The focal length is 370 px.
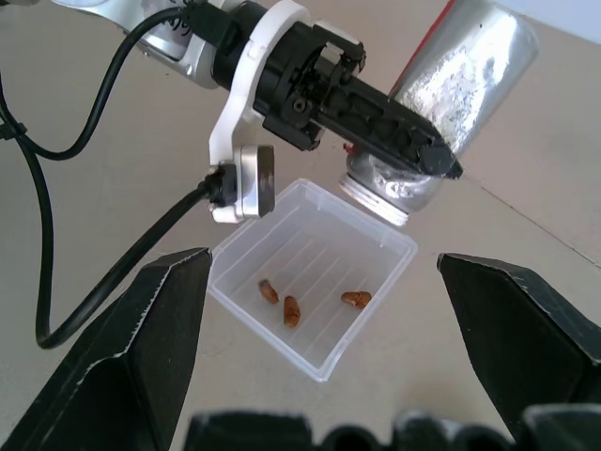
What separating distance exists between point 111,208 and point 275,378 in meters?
0.189

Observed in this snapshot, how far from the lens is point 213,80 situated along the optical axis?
19.3cm

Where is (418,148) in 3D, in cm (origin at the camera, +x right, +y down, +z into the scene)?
(5.5, -3.5, 16.7)

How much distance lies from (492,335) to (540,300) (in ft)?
0.054

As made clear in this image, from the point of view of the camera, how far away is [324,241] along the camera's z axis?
295 mm

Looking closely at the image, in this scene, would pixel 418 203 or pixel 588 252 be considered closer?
pixel 418 203

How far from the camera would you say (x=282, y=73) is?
0.165 meters

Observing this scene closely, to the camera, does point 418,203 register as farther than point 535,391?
Yes

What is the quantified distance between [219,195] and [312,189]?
116 millimetres

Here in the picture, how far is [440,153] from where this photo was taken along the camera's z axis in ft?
0.541

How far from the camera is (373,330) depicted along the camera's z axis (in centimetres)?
24.7

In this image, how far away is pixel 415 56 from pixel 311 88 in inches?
2.12

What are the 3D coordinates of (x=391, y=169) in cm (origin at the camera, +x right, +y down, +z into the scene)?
(4.6, -2.8, 18.0)

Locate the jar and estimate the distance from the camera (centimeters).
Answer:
[461,65], 16.6 centimeters

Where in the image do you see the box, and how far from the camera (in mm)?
[381,241], 272 mm

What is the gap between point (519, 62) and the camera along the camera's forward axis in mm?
164

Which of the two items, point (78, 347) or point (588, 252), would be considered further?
point (588, 252)

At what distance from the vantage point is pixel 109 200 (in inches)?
11.90

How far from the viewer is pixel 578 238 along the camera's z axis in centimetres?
30.5
